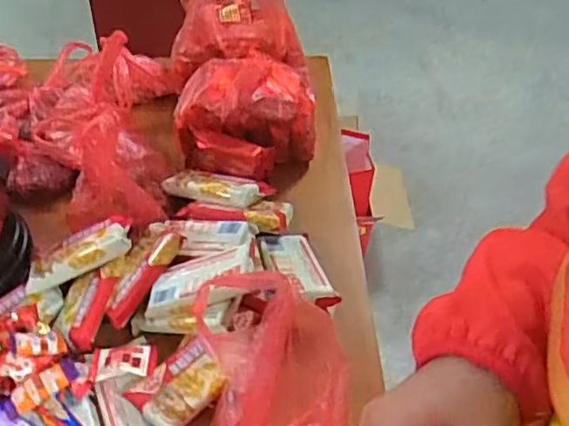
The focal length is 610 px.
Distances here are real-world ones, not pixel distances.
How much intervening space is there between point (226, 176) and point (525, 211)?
132.7 cm

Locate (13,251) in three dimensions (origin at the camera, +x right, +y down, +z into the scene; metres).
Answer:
(-0.352, 0.050, 0.759)

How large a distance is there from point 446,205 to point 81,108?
4.534 feet

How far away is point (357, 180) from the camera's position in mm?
1598

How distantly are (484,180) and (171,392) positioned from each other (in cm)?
164.3

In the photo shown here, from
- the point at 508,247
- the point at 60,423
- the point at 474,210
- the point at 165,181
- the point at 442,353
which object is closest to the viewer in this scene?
the point at 442,353

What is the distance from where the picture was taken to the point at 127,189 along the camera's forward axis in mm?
778

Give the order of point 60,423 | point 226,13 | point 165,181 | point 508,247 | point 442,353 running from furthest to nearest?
point 226,13 > point 165,181 > point 60,423 > point 508,247 > point 442,353

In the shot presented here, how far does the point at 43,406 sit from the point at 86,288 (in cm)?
15.0

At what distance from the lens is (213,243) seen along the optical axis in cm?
73.8

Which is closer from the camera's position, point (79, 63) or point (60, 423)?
point (60, 423)

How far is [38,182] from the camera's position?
32.64 inches

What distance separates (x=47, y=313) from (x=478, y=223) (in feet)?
4.919

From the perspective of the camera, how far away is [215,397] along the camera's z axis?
632 mm

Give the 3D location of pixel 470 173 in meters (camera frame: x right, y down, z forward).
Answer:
(0.602, -0.129, 2.124)

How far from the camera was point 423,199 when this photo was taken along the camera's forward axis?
6.750ft

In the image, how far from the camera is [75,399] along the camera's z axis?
622 millimetres

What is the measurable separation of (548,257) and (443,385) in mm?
105

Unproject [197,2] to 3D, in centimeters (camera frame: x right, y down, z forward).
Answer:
(-13.5, -32.4, 93.9)

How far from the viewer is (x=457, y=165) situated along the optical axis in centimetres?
228.4

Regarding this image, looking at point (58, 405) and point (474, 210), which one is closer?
point (58, 405)

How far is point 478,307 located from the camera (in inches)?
14.81

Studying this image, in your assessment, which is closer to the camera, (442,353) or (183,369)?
(442,353)
